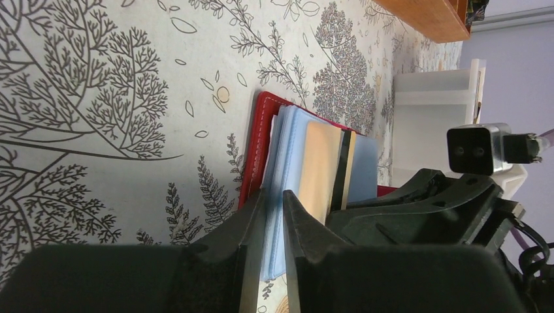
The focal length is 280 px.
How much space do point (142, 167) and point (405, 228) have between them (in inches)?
6.64

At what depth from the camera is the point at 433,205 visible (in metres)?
0.192

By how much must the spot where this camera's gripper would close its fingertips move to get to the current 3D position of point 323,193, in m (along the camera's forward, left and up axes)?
(0.033, -0.031, -0.003)

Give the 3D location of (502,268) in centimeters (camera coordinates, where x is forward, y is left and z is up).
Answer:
(3.2, -2.6, -1.3)

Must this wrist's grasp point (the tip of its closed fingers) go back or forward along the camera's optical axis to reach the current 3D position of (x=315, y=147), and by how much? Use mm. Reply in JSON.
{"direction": "forward", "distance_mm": 19}

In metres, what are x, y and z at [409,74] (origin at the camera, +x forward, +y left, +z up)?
(0.308, -0.144, 0.094)

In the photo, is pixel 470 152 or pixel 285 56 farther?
pixel 470 152

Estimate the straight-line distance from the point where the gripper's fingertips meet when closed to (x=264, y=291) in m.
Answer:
0.065

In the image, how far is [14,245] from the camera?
0.077 metres

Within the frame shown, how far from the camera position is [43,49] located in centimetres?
7.7

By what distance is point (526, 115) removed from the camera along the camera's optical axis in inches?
26.42

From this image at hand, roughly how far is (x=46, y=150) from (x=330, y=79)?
171 millimetres

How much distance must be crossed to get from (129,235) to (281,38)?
12.4 cm

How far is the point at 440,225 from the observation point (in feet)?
0.628

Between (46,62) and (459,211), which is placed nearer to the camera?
(46,62)

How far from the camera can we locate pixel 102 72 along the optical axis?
0.089 meters

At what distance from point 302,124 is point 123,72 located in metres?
0.091

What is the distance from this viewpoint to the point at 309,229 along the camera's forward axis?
0.296ft

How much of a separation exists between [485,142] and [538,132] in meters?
0.619

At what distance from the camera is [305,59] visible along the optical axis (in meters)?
0.176

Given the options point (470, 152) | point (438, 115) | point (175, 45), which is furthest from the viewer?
point (438, 115)

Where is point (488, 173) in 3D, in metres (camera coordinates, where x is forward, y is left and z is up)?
(0.226, -0.171, -0.012)

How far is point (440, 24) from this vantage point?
33.9cm

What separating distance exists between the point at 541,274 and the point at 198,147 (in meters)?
0.263

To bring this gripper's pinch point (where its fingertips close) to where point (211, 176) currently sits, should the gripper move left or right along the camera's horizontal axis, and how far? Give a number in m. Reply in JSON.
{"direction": "left", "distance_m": 0.028}

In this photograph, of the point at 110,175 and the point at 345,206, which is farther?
the point at 345,206

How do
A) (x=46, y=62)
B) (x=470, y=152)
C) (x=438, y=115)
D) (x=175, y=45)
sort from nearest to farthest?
(x=46, y=62), (x=175, y=45), (x=470, y=152), (x=438, y=115)
